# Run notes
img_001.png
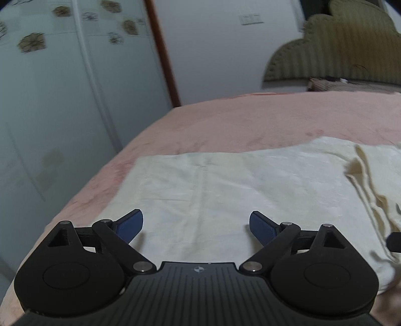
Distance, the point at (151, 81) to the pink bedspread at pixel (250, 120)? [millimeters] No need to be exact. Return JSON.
{"estimate_mm": 1139}

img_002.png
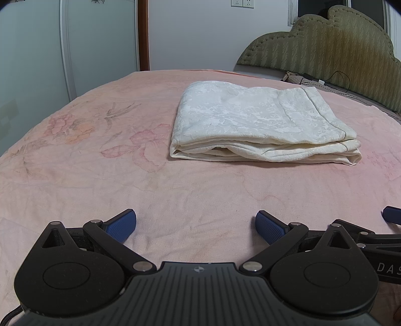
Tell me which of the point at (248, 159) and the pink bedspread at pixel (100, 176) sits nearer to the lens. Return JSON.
{"estimate": "pink bedspread at pixel (100, 176)"}

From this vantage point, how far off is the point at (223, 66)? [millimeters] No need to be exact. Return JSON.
{"estimate_mm": 1338}

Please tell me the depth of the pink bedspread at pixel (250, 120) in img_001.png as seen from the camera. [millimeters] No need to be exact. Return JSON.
{"estimate_mm": 431}

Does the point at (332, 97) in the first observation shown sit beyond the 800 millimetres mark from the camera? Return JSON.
{"estimate": false}

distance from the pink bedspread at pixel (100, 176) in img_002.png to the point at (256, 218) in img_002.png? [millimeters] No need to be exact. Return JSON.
{"estimate_mm": 158}

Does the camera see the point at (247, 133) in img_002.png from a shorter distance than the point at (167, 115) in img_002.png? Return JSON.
{"estimate": true}

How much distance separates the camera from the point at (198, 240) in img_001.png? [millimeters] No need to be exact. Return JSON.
{"estimate_mm": 161}

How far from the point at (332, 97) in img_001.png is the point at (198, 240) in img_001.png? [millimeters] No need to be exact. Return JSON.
{"estimate_mm": 670}

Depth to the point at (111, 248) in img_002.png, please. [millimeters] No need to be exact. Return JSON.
{"estimate_mm": 68}

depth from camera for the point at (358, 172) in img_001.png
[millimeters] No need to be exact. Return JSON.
{"estimate_mm": 168}

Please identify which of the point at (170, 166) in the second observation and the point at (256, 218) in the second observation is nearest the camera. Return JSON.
{"estimate": "point at (256, 218) in the second observation"}

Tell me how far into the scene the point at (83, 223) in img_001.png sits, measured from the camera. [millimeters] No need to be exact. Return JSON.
{"estimate_mm": 205}

